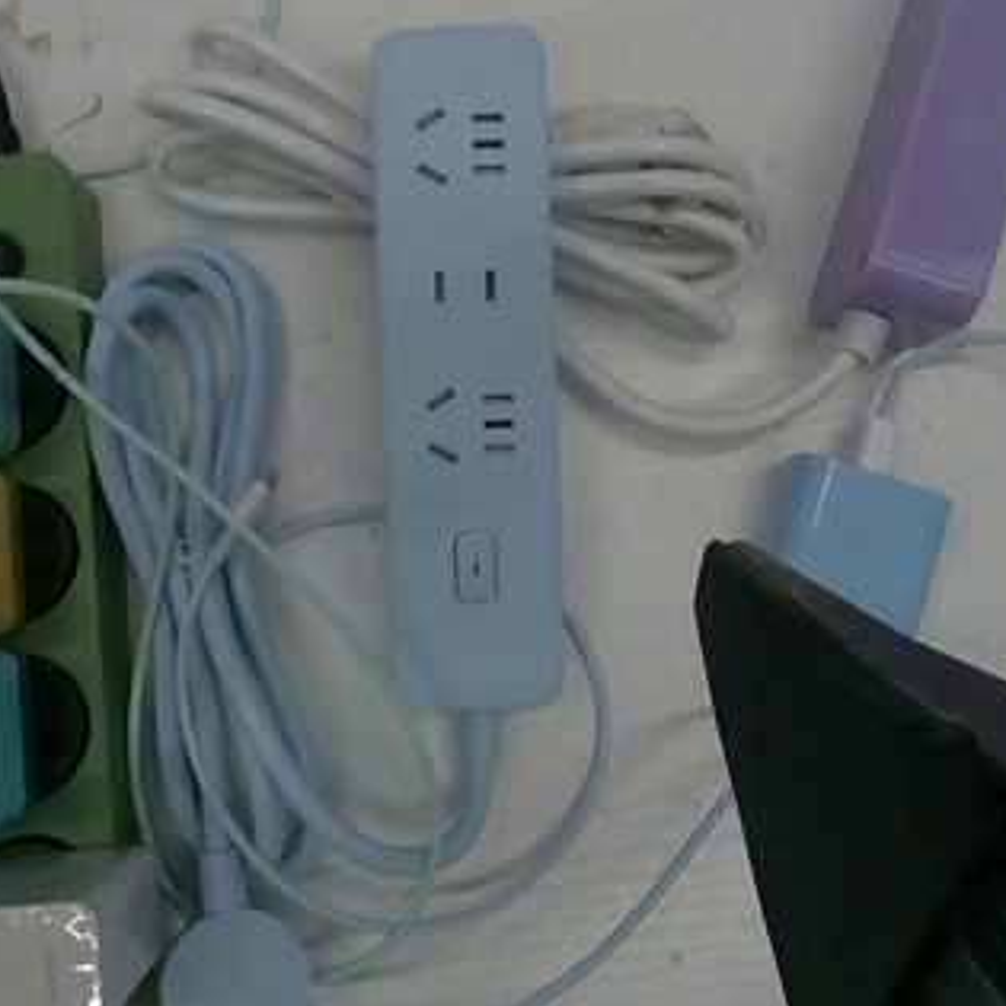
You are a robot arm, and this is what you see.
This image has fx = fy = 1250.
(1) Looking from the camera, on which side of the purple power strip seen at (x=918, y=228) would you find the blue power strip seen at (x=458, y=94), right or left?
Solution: Left.
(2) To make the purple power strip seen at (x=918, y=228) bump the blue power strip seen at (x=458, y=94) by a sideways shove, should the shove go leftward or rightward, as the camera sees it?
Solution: Leftward.
